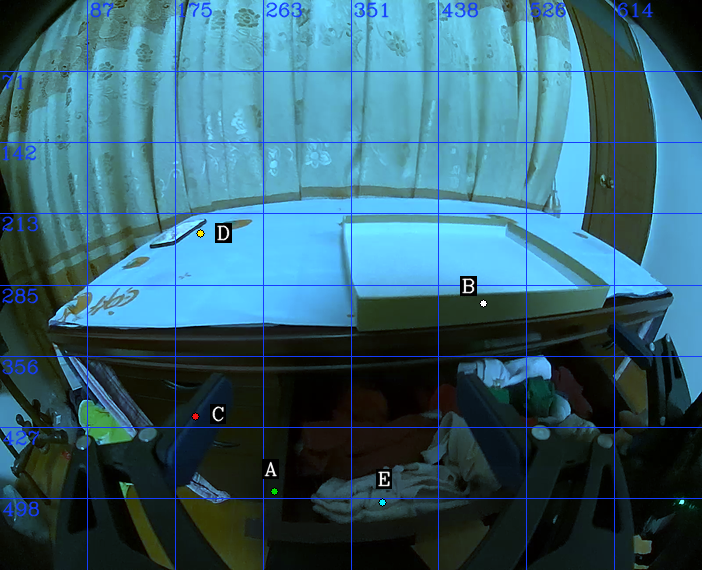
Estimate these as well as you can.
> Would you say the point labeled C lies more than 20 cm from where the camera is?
Nope.
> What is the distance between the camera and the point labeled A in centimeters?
Approximately 15.7 cm.
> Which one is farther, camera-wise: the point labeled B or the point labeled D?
It would be the point labeled D.
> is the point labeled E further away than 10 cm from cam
Yep.
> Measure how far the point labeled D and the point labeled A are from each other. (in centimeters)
Approximately 49.7 cm.
